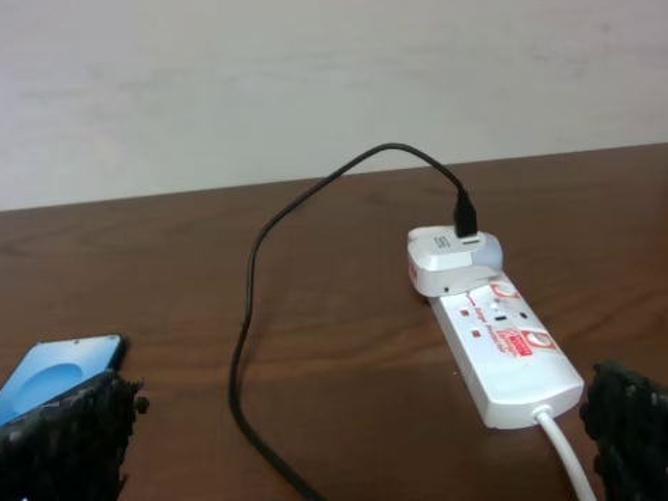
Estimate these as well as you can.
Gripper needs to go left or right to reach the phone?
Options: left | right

left

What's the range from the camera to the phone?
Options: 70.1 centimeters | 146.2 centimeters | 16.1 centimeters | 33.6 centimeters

33.6 centimeters

